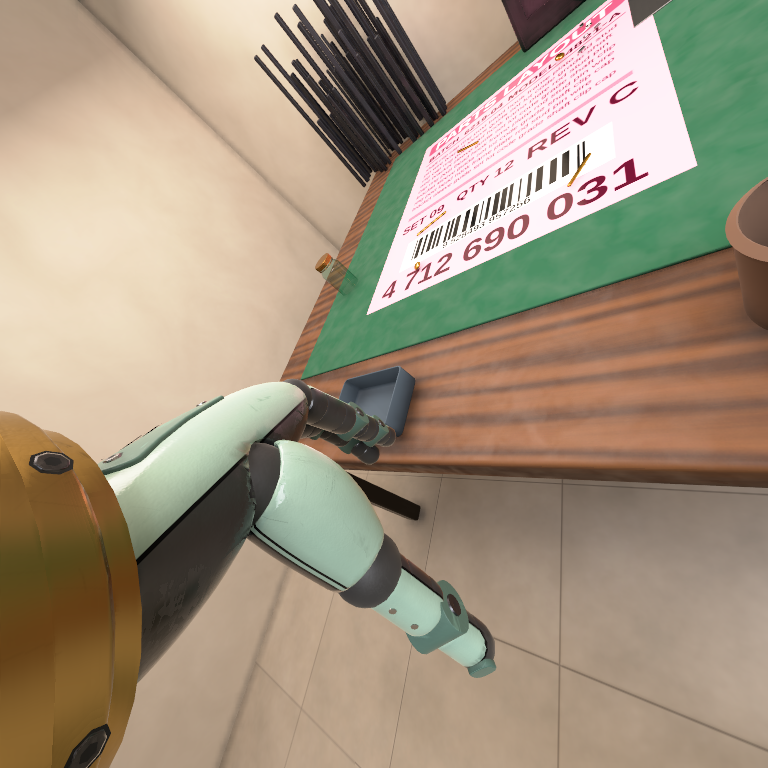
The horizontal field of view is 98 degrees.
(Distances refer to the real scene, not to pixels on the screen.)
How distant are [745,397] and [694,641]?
0.75m

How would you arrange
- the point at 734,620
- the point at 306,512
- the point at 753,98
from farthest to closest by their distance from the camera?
1. the point at 734,620
2. the point at 753,98
3. the point at 306,512

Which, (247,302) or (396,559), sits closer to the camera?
(396,559)

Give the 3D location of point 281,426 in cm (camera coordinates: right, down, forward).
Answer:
(-2.8, 1.1, 8.9)

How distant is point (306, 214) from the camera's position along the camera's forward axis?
6.867ft

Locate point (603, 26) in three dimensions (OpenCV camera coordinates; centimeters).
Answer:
(49.7, -80.9, 74.8)

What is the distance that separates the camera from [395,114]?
4.235 ft

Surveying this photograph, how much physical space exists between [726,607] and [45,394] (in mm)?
2024

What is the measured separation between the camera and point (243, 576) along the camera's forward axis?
154.1 centimetres

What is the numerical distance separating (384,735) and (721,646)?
92.7 centimetres

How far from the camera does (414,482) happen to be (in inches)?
55.49

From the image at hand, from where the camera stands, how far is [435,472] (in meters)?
0.50

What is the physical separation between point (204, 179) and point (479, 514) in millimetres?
2038

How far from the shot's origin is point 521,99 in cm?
85.1

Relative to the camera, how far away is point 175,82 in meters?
1.62

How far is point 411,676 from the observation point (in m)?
1.03

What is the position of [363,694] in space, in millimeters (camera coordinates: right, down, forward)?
(-69, 1040, 1106)

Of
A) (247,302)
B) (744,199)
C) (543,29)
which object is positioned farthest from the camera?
(247,302)

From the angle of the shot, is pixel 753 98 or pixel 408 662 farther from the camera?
pixel 408 662

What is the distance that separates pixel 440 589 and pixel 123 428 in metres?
1.62

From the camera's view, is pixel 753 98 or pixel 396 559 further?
pixel 753 98

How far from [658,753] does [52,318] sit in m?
2.10

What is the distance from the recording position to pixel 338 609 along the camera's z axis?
1.35 m
